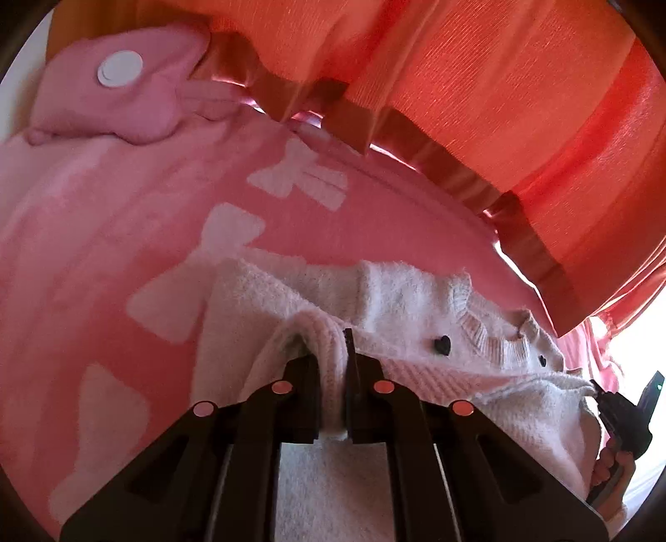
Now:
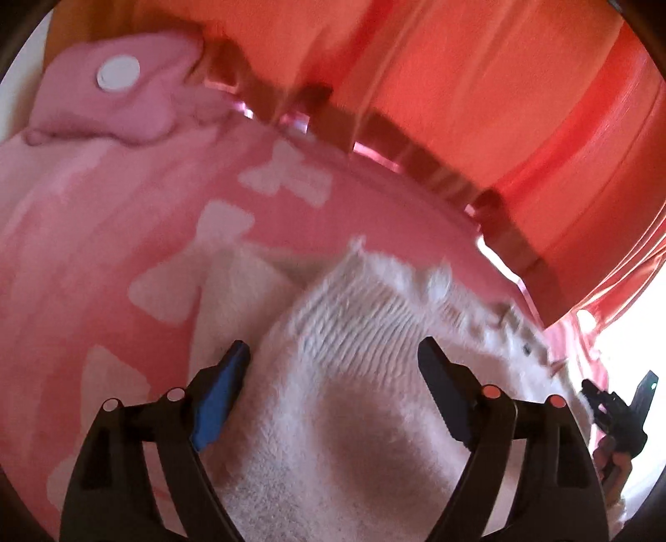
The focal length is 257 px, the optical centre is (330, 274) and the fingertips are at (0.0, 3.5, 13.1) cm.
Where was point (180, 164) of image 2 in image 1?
[185, 164]
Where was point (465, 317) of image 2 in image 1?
[485, 329]
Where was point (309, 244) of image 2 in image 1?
[323, 253]
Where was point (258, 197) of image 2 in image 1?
[269, 200]
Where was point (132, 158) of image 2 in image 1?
[134, 158]
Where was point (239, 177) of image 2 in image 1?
[249, 178]
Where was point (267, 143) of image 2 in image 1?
[279, 141]
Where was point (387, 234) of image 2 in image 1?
[405, 241]
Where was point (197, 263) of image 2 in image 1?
[201, 274]
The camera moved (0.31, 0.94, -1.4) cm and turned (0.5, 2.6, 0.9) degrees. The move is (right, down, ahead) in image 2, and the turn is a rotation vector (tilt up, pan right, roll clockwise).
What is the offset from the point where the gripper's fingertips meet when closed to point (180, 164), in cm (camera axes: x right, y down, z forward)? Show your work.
Match in image 1: (185, 164)
Lens distortion: too large to triangulate
Estimated depth ≈ 18.7 cm
Right of the camera ≈ -13.6 cm
Down from the camera ≈ -9.9 cm
Offset = (right, down, depth) − fingertips = (-13.6, -9.9, 18.7) − (0.0, 3.5, 13.1) = (-13.6, -13.4, 5.6) cm
If I closed now, would that point be between the fingertips? no
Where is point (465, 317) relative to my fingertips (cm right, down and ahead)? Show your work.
Match in image 1: (485, 329)
Lens distortion: too large to triangulate
Estimated depth ≈ 23.4 cm
Right of the camera ≈ 13.9 cm
Down from the camera ≈ 4.5 cm
Offset = (right, down, depth) − fingertips = (13.9, 4.5, 23.4) − (0.0, 3.5, 13.1) = (13.9, 1.0, 10.3) cm
If I closed now, would that point be between the fingertips? no
